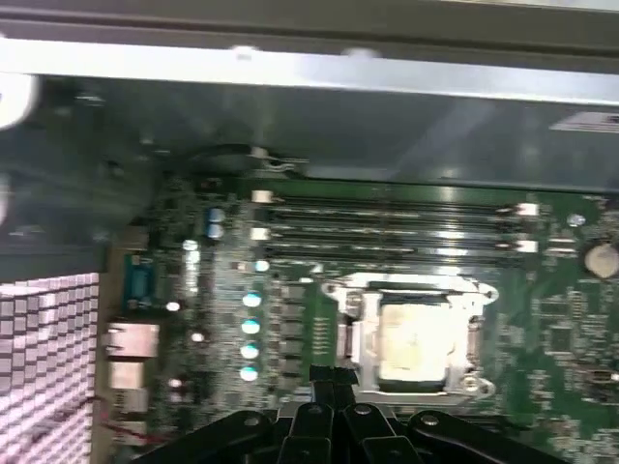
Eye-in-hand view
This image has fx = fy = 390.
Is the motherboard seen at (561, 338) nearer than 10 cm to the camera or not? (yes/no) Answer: No.
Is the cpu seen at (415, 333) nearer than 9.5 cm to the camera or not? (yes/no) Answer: No.
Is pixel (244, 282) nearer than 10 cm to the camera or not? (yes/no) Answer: No.
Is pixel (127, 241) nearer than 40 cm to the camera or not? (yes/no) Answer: Yes.
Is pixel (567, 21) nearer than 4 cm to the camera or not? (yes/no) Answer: No.
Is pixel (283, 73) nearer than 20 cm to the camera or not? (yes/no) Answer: Yes.
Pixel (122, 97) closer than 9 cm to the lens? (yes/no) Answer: No.
